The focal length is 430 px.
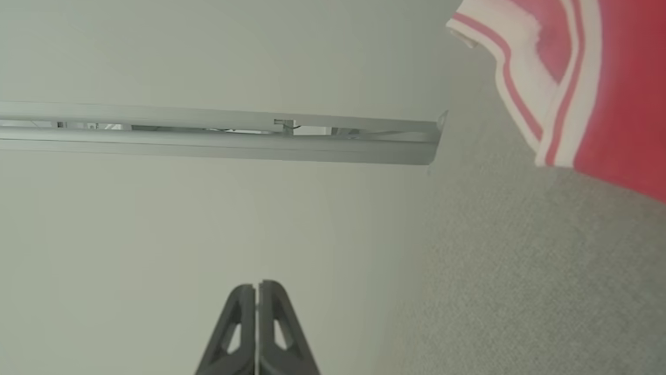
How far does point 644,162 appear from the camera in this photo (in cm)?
13.3

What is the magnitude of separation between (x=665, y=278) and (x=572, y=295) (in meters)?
0.047

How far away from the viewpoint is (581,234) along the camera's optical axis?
204 mm

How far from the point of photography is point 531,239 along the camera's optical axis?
240 millimetres

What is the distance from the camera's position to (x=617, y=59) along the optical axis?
5.49 inches

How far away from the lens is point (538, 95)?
0.557 ft

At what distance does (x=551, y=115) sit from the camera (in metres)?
0.165

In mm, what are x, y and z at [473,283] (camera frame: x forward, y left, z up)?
(300, -91, -64)

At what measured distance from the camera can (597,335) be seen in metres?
0.190

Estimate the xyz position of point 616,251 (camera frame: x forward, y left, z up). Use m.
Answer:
(0.185, -0.109, -0.025)

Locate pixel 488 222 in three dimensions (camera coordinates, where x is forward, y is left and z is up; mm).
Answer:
(289, -95, -23)

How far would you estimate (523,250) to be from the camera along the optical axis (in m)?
0.245

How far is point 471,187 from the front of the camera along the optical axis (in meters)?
0.317
